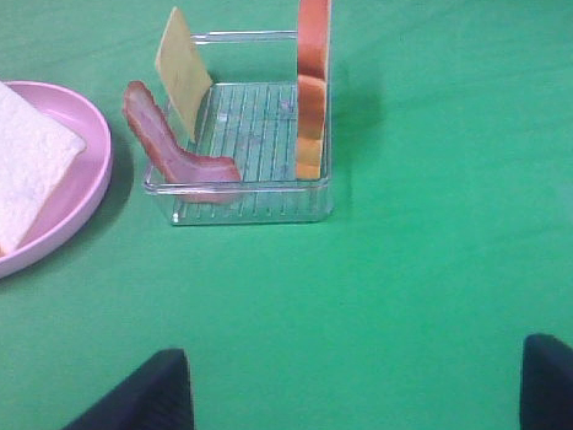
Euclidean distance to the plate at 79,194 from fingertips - 0.418 metres
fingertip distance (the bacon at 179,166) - 0.392 metres
